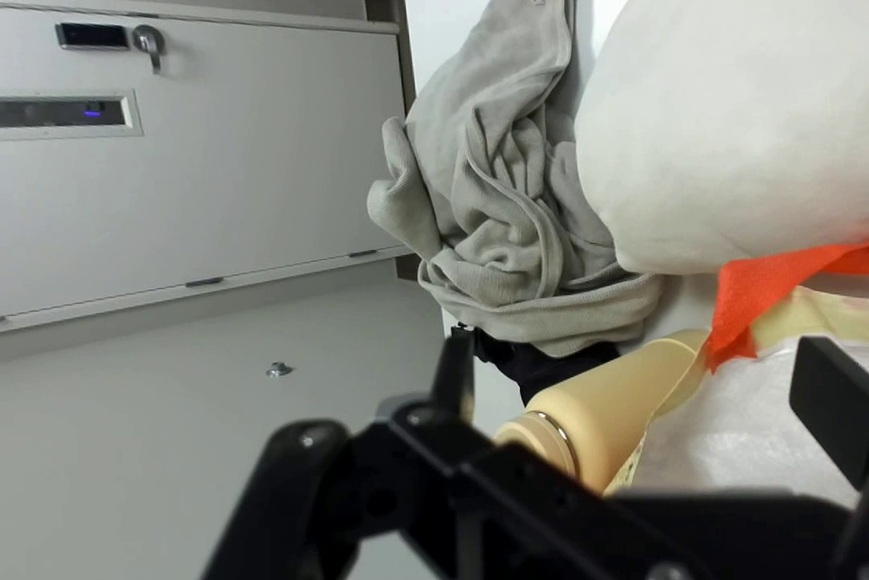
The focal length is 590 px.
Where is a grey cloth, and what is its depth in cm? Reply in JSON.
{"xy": [480, 202], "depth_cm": 55.4}
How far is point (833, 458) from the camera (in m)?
0.14
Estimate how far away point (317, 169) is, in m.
2.53
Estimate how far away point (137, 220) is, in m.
2.14
